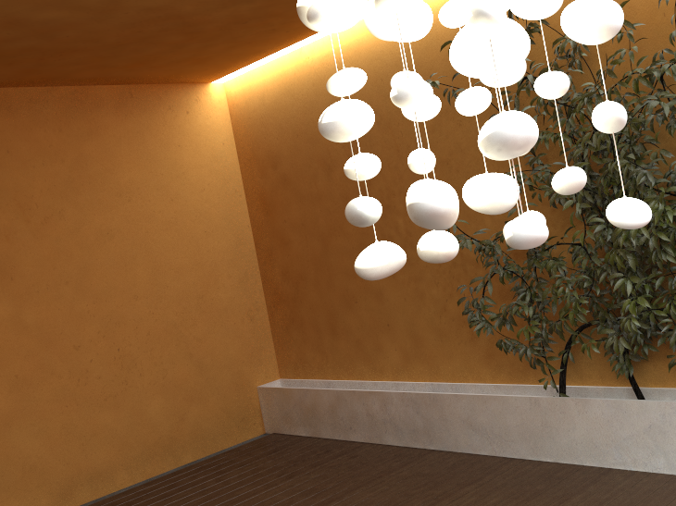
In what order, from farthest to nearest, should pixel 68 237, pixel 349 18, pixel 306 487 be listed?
pixel 68 237
pixel 306 487
pixel 349 18

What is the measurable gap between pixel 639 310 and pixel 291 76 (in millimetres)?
3413

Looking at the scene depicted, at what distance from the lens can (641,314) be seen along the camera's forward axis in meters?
4.29

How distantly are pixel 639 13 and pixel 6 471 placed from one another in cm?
488

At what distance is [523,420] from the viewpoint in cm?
492

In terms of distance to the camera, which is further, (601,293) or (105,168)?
(105,168)

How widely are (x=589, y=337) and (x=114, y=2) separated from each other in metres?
3.21

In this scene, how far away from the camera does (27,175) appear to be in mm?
5899

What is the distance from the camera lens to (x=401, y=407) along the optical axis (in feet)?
18.7

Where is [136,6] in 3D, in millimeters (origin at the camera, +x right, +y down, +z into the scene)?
(-1109, -1359, 4544)

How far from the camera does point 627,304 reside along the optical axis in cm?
394

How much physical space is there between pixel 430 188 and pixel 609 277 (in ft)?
9.45

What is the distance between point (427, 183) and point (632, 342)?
3.23m

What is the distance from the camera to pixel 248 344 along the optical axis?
6.97 m

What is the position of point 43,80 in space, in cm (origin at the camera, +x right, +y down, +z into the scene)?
(-207, -122, 583)

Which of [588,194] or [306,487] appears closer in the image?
[588,194]

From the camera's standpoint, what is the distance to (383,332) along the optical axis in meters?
6.07

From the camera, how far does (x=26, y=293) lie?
5.82 m

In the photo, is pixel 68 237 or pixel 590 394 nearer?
pixel 590 394

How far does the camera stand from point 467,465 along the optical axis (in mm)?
5046

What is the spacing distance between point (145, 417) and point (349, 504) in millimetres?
2168

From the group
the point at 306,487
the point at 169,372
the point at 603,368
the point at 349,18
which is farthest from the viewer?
the point at 169,372

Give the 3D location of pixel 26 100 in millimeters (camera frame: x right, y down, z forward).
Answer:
(-2228, -1095, 5943)
